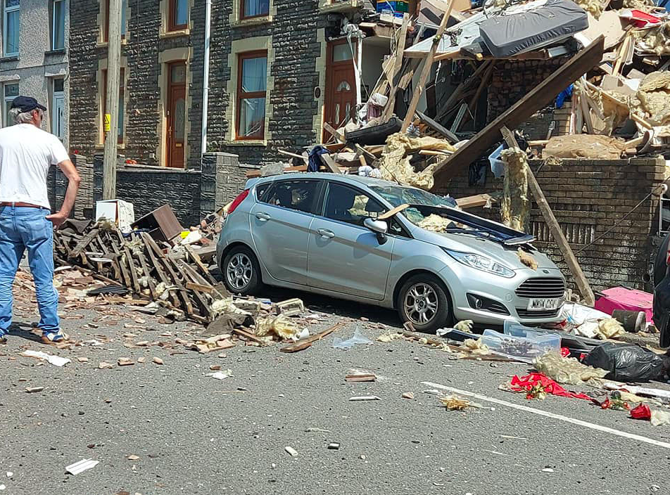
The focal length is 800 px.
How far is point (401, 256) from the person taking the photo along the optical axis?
912 centimetres

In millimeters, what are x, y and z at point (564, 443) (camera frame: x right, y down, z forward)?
(1467, 1255, 5145)

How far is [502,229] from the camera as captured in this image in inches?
390

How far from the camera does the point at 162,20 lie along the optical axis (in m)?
23.6

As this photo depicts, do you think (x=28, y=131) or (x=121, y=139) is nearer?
(x=28, y=131)

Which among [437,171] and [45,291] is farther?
[437,171]

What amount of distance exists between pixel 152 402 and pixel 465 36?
36.4 feet

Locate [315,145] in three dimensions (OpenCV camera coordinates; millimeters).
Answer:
(-374, -1966, 15531)

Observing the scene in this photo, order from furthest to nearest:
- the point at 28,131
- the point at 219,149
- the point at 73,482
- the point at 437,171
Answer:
the point at 219,149 → the point at 437,171 → the point at 28,131 → the point at 73,482

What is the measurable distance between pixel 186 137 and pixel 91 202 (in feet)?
11.4

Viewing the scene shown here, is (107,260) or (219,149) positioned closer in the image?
(107,260)

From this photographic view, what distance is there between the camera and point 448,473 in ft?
14.8

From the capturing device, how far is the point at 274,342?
8039 mm

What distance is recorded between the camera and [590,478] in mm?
4512

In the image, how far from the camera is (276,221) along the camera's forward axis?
10.4 m

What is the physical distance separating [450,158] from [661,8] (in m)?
7.03

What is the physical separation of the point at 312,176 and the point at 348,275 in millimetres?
1569

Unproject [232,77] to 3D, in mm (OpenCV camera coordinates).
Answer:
(-2751, -4566, 21578)

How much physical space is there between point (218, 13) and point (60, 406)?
18099 millimetres

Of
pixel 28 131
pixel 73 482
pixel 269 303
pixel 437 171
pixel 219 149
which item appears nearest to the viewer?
pixel 73 482

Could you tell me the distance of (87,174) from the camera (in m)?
21.4

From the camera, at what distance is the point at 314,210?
10.1 m

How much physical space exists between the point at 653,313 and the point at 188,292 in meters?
5.05
